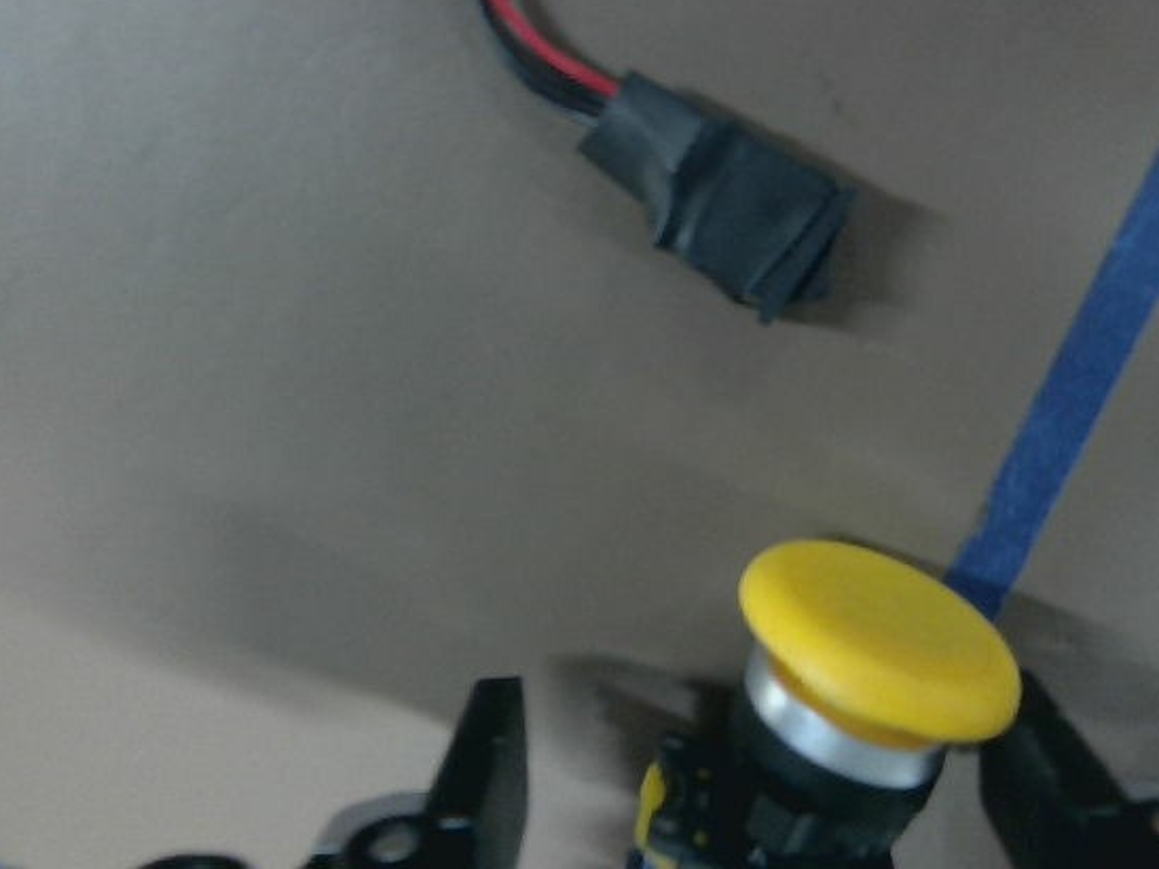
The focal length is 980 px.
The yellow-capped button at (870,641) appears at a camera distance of 12 cm.
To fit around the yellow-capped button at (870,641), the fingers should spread 4 cm.
